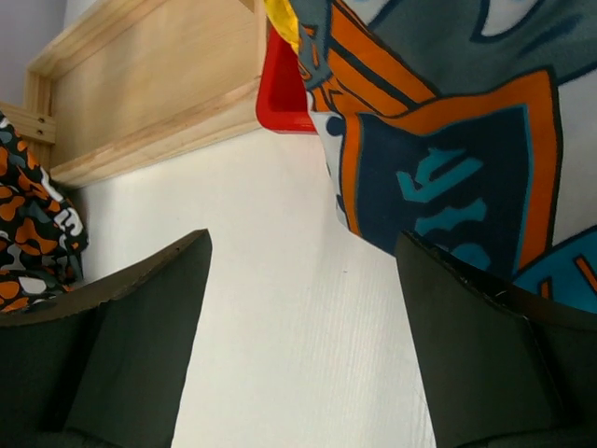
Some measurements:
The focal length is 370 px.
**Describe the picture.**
Two dark gripper fingers are open over a white surface, with patterned orange, teal and grey fabric at the right, a red object partly behind it, a light wooden frame at the upper left, and another patterned fabric at the left edge.

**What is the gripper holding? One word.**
Nothing

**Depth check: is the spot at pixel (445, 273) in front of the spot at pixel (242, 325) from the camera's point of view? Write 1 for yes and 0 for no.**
1

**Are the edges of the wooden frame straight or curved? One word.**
Straight

